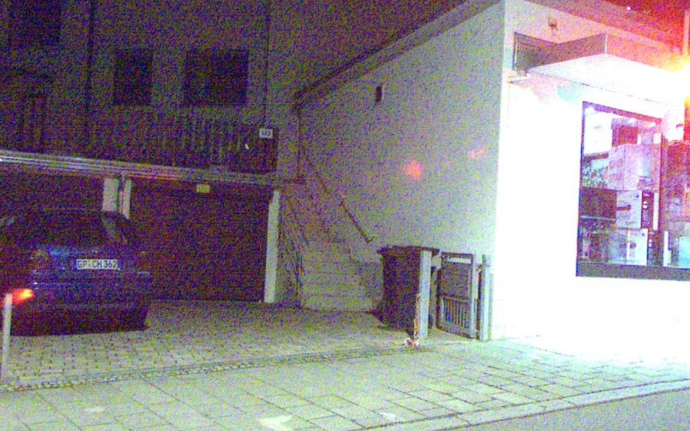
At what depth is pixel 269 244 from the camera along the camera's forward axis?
13.8 m

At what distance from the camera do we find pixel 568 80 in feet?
33.0

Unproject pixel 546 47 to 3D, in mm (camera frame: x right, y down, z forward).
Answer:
(2309, -1882, 8987)

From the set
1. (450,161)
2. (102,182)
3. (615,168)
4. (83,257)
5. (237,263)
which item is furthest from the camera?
(237,263)

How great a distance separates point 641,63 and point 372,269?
5116mm

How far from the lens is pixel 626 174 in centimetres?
1156

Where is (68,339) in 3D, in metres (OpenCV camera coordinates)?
(-2.94, 1.27, 7.58)

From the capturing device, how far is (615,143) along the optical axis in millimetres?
11660

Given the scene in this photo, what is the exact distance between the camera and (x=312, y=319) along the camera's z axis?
9914 millimetres

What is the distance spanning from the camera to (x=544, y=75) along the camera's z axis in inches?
385

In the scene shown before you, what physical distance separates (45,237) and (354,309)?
5.00m

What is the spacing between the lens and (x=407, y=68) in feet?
37.7

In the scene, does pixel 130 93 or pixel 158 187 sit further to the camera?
pixel 130 93

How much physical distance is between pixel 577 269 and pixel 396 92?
3.79m

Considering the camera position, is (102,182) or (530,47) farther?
(102,182)

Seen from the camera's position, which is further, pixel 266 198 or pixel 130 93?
pixel 130 93

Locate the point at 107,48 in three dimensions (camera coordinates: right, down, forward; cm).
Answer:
(-616, -416, 1863)

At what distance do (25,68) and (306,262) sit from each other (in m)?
10.2

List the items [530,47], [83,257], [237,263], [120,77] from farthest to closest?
1. [120,77]
2. [237,263]
3. [530,47]
4. [83,257]

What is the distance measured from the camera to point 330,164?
14.6 metres

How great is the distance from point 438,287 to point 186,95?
10.7m

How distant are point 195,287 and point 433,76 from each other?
18.2 feet

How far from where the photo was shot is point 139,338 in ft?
25.5
